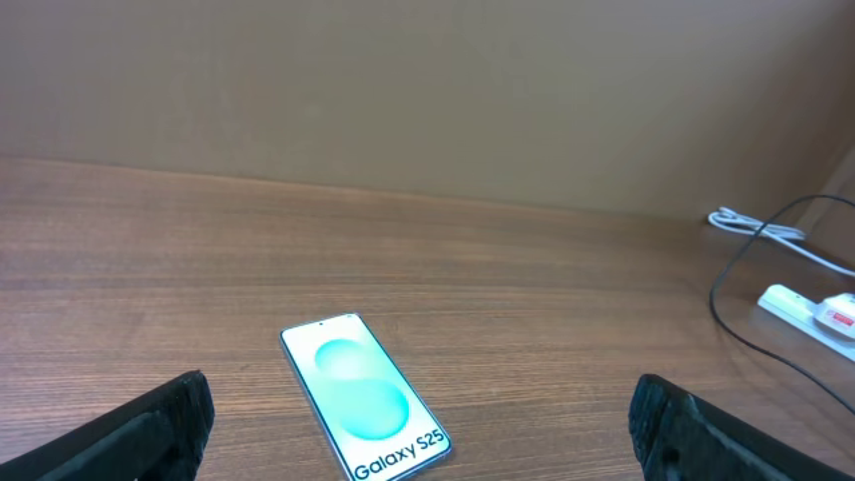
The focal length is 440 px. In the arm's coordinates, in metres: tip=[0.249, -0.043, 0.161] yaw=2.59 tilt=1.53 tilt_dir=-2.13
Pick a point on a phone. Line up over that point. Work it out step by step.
Phone: pixel (390, 440)
Where the gripper would land: below the image
Offset right in the image ~ 0.011 m
Offset up in the image ~ 0.115 m
Image right, in the arm's axes = (cos(yaw), sin(yaw)) = (cos(2.59), sin(2.59)) = (-0.852, 0.524)
Image up, in the arm's axes = (-sin(yaw), cos(yaw)) = (-0.524, -0.852)
Move = offset right * image right + offset up * image up = 0.011 * (-0.852, 0.524) + 0.115 * (-0.524, -0.852) = (-0.070, -0.092) m
Goal = tip + move = (0.249, -0.043) + (-0.070, -0.092) = (0.179, -0.135) m
Distance to move = sqrt((-0.070)**2 + (-0.092)**2) = 0.116 m
Already lined up (within 0.02 m)? 0.116 >= 0.02, so no
